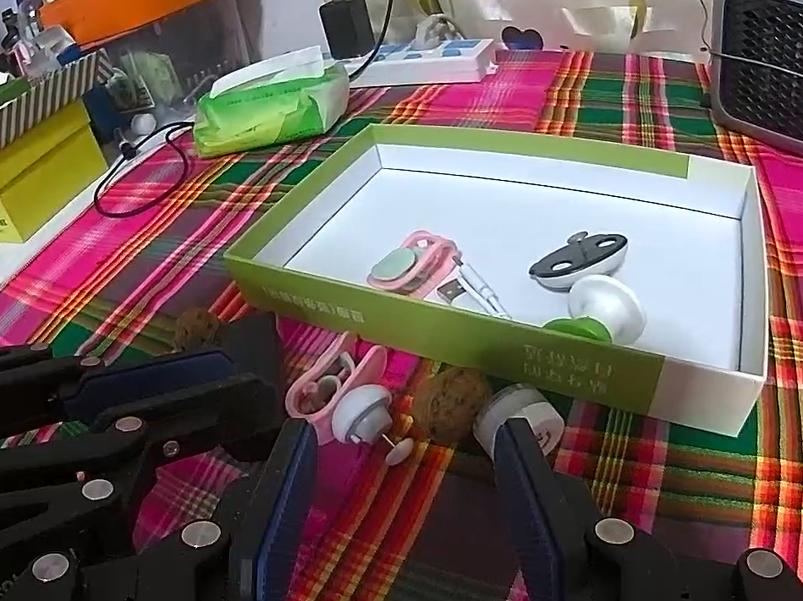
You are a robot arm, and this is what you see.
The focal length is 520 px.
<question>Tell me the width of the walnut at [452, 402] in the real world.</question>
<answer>2.4 cm</answer>
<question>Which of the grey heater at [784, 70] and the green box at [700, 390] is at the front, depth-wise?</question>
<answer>the green box</answer>
